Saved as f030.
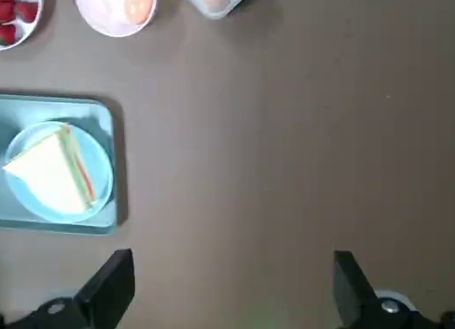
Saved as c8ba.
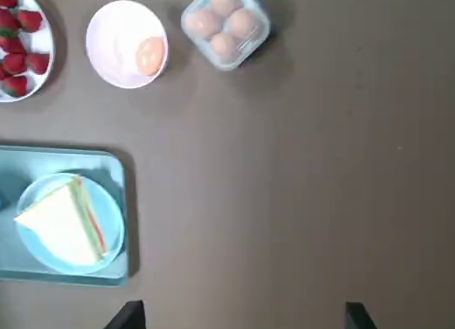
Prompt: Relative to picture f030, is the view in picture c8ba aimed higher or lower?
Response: Higher

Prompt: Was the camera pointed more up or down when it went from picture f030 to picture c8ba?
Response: Up

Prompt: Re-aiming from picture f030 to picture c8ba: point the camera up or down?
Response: Up

